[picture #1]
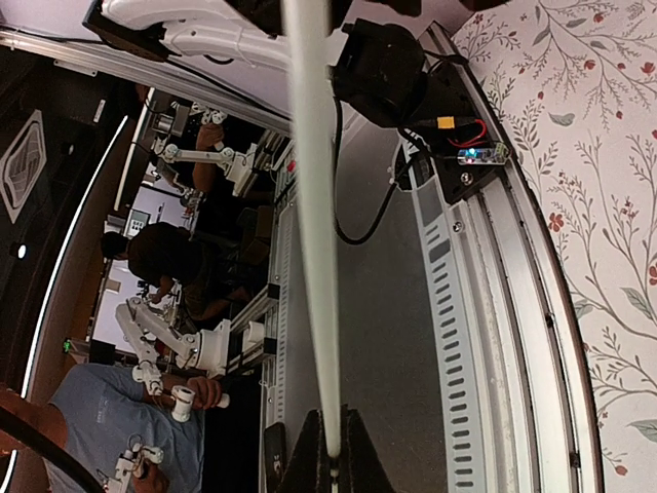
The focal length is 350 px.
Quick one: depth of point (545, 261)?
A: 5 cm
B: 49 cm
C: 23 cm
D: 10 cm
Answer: C
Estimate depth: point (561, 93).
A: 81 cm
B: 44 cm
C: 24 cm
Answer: C
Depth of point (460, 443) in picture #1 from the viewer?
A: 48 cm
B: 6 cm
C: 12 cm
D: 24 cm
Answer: D
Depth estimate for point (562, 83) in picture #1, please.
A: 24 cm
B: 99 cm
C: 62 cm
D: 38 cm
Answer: A
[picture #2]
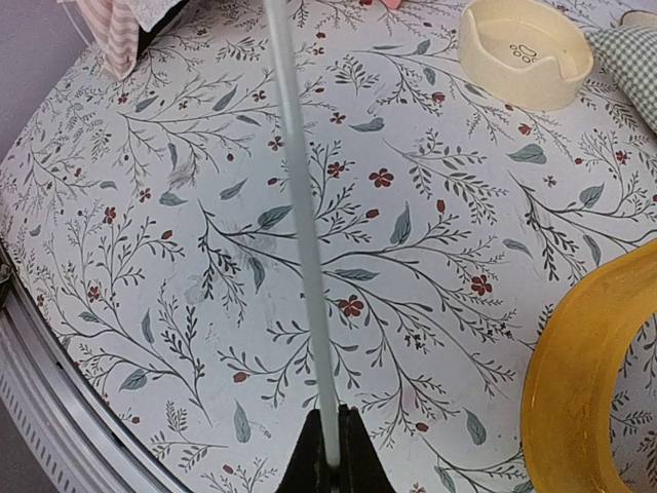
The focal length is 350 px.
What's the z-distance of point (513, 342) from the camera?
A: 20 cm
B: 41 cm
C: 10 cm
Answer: A
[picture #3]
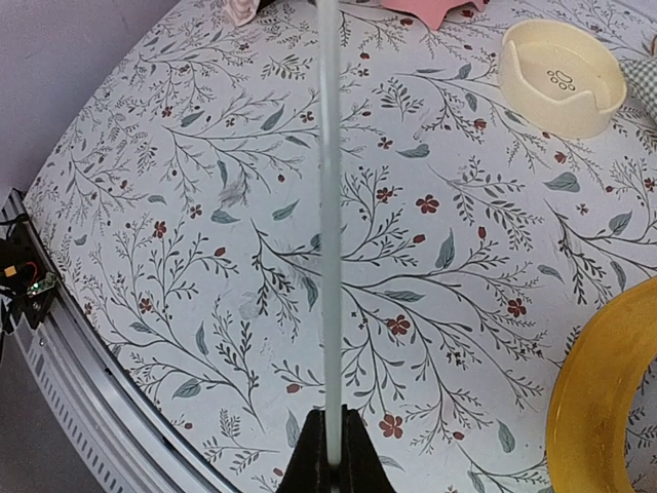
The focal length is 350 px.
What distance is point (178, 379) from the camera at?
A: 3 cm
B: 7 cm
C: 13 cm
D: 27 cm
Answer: D
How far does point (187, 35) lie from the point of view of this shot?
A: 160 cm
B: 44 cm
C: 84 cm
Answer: B
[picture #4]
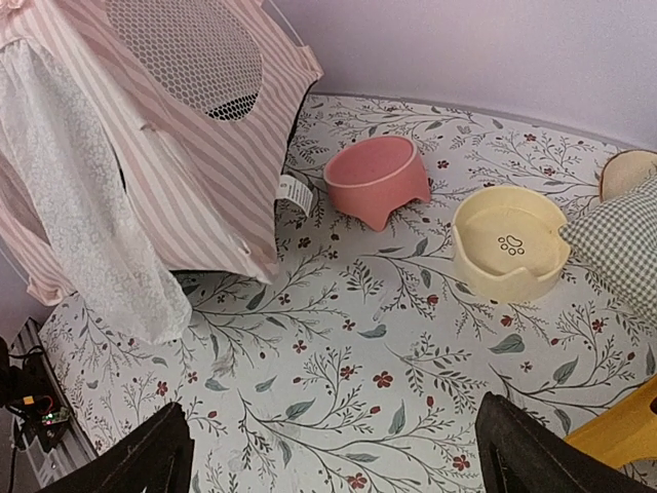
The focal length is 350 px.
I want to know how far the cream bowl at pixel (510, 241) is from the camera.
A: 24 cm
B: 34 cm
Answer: B
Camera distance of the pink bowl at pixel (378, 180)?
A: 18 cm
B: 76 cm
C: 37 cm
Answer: C
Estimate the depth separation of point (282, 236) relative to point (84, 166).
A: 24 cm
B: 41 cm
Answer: A
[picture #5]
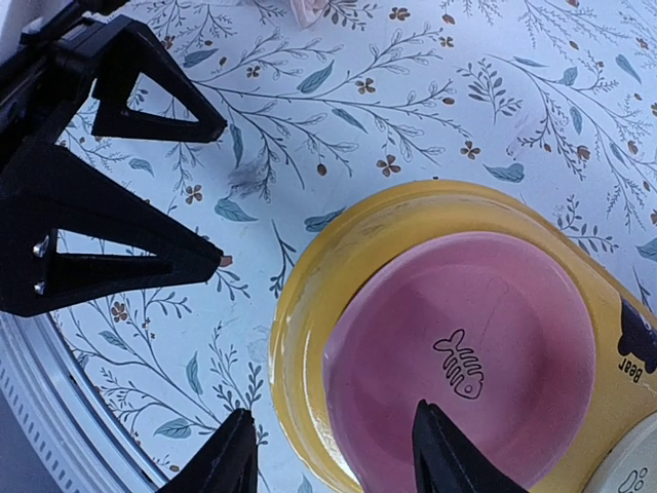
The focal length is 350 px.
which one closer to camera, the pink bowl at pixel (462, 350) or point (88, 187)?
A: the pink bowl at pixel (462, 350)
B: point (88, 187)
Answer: B
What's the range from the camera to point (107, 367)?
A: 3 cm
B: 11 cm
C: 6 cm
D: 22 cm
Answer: D
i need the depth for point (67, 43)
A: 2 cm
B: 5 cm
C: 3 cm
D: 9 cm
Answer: D
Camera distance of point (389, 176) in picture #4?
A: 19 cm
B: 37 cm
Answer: B
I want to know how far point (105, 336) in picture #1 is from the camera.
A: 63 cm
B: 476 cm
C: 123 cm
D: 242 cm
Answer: D
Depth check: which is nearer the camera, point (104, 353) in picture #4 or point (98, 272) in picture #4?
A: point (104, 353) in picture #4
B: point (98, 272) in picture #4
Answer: B
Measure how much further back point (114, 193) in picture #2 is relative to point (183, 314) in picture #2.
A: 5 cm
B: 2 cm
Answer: A
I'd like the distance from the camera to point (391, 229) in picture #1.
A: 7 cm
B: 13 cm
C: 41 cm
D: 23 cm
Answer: C
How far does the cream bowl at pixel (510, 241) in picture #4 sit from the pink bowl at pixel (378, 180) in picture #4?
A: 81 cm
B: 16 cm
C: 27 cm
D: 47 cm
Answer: B
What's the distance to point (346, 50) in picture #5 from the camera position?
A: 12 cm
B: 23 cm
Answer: B
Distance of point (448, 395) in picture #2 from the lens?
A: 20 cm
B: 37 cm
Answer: A
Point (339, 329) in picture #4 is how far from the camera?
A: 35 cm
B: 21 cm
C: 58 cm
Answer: A
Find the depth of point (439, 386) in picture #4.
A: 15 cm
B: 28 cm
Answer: B
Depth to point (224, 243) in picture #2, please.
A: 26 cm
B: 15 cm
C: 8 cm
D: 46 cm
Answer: A
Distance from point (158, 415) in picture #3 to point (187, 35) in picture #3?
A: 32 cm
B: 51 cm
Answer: B
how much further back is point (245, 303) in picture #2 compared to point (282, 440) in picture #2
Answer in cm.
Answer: 3 cm
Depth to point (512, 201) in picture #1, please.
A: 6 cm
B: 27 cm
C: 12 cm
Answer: B
